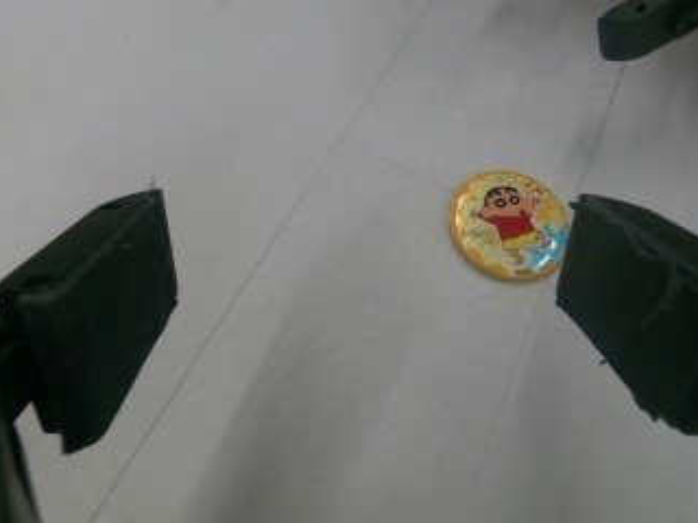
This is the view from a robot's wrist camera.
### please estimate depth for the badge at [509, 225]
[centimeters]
Maybe 16.9 cm.

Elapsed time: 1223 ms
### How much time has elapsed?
The elapsed time is 1223 ms.

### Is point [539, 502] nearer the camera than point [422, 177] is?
yes

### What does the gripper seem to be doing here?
It seems to be approaching a small round item on the surface, perhaps to pick it up.

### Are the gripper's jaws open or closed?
The gripper's jaws are open.

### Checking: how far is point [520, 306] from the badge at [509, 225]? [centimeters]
Somewhere around 2.9 cm.

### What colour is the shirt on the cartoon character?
The cartoon character's shirt is red.

